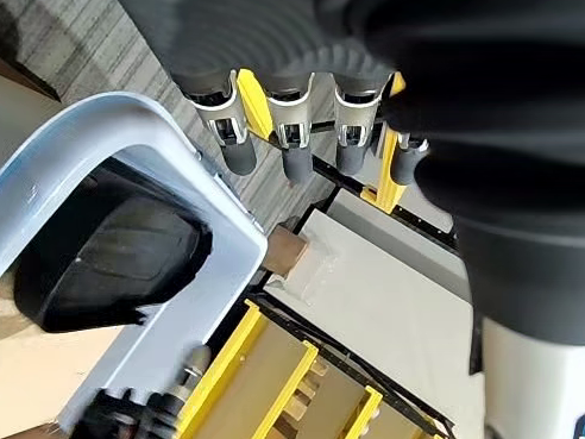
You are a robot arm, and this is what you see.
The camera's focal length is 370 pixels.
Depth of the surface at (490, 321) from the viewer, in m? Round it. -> 0.06 metres
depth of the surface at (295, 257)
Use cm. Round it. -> 154 centimetres
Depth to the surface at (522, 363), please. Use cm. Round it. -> 6 centimetres
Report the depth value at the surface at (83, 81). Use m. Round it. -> 0.70 metres
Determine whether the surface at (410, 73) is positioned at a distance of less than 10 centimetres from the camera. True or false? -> true
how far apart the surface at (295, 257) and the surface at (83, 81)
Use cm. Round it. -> 100 centimetres
